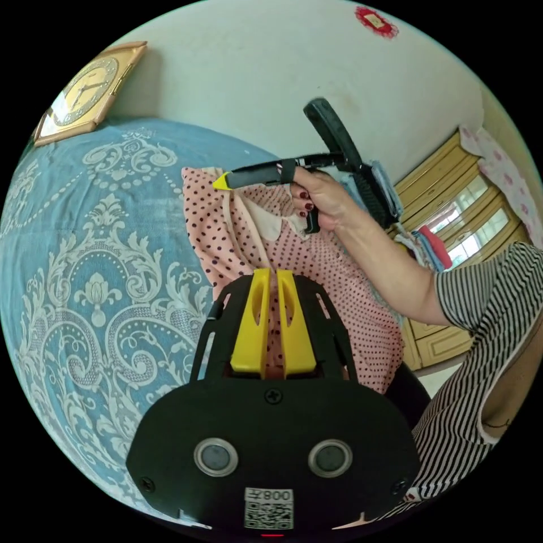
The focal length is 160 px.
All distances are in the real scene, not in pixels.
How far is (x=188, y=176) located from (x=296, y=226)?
9.65 inches

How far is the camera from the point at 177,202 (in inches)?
8.13

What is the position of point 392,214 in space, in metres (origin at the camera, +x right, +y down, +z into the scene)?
(0.644, -0.337, 0.670)

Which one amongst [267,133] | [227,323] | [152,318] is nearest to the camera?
[227,323]

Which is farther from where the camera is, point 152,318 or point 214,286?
point 214,286

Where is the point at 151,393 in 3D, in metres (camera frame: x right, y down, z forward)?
(-0.110, 0.105, 0.093)

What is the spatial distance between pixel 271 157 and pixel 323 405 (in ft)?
2.375

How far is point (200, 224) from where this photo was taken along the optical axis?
0.649ft

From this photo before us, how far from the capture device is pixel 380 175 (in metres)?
0.657

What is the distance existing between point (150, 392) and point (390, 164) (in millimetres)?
1608

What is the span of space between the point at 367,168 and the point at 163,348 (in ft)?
3.665

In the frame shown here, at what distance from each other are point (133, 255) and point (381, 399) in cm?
23.6

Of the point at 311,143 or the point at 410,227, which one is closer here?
the point at 311,143

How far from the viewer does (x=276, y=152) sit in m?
0.603

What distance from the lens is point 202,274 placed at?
18.4cm

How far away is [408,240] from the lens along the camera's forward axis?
57.5 cm

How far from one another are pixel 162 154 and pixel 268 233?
0.296 meters

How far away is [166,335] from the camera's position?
129 mm

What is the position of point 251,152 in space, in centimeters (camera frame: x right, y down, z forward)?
(-7.5, -43.7, 45.6)

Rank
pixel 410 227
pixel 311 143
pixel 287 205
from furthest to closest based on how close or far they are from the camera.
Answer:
pixel 410 227 > pixel 311 143 > pixel 287 205

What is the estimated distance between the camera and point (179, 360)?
125mm

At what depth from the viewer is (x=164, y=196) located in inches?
7.74

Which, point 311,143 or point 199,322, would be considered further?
point 311,143
